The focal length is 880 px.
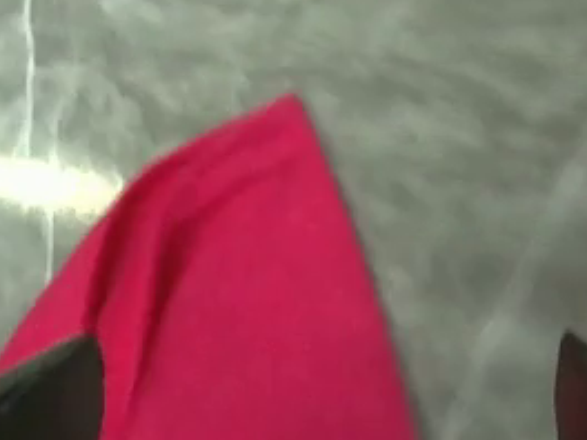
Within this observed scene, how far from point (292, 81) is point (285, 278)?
63 mm

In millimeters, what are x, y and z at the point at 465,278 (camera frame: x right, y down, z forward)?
(56, 19, 282)

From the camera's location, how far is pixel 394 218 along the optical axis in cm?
28.1

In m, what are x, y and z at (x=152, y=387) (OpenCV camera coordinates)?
(-0.043, 0.052, 0.271)

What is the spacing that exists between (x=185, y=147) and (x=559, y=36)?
12.7cm

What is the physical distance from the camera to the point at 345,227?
0.279 meters

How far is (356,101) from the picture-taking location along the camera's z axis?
28.1 cm

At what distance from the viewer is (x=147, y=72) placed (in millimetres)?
278

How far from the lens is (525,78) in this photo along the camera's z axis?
0.283 m

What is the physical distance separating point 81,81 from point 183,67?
0.032m

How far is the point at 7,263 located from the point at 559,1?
195 mm

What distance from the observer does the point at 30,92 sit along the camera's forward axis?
27.7 cm

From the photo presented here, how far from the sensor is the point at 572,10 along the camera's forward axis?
28.4 centimetres

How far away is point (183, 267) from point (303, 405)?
0.186 feet

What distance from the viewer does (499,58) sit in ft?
0.928

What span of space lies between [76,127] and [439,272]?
12.3cm

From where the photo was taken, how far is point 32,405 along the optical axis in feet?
0.391

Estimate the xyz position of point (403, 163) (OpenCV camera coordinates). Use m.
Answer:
(0.036, -0.018, 0.281)
